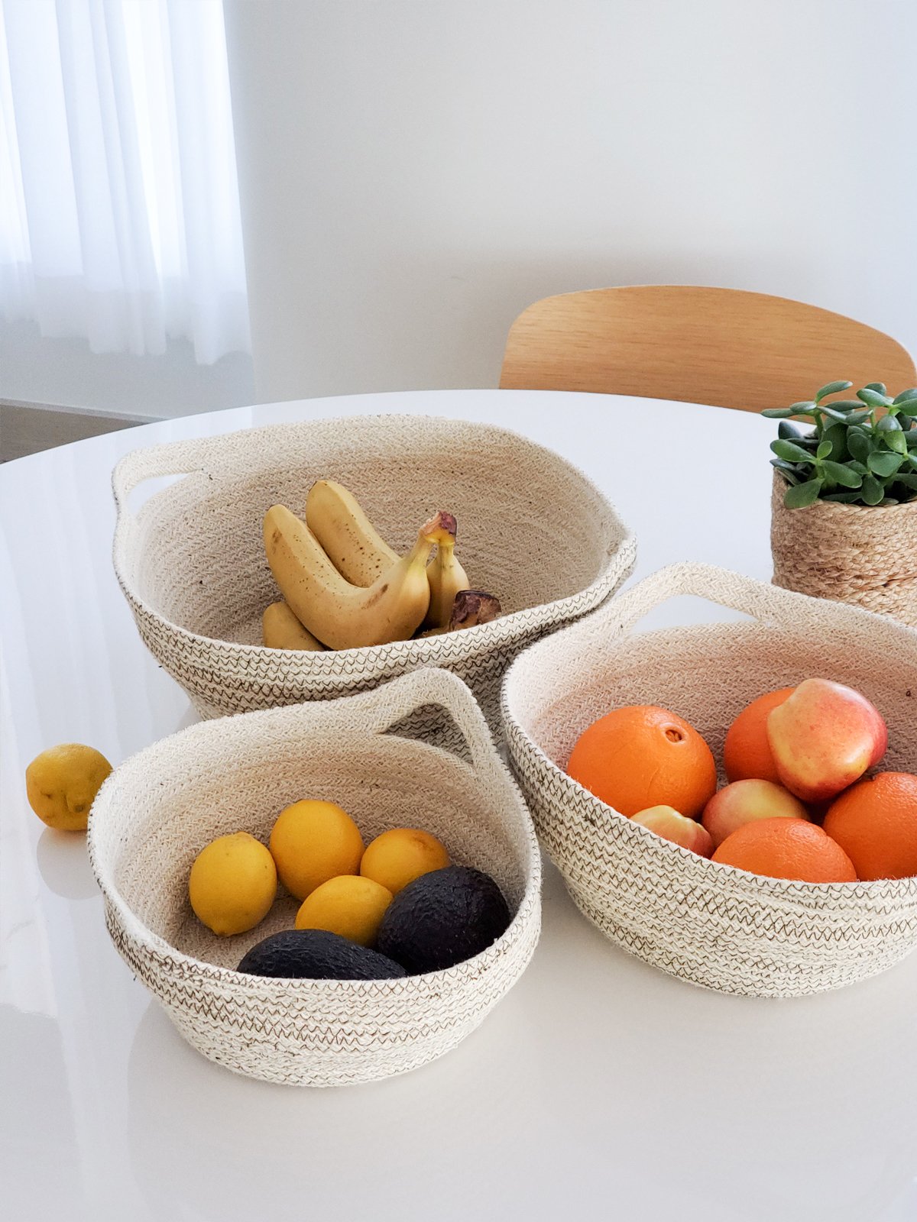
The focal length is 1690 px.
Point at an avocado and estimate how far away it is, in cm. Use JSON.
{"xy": [315, 958], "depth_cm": 84.4}
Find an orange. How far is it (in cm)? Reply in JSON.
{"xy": [645, 761], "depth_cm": 94.3}
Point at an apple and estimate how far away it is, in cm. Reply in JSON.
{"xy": [824, 738], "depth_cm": 93.6}
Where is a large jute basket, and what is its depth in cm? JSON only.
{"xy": [399, 489], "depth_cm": 130.3}
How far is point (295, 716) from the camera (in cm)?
97.5
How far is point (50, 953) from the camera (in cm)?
95.0
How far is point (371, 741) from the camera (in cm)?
98.2
